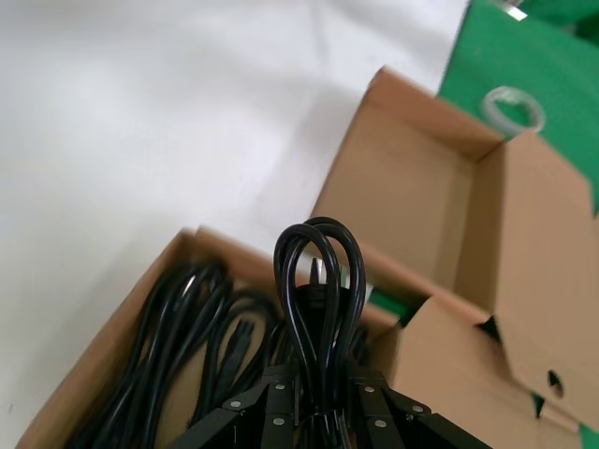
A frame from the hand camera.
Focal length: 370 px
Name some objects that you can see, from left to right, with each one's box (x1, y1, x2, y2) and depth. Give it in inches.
- brown cardboard box: [17, 230, 399, 449]; 9.8 in
- brown cardboard box: [314, 70, 599, 429]; 17.2 in
- clear tape roll: [481, 86, 547, 137]; 22.2 in

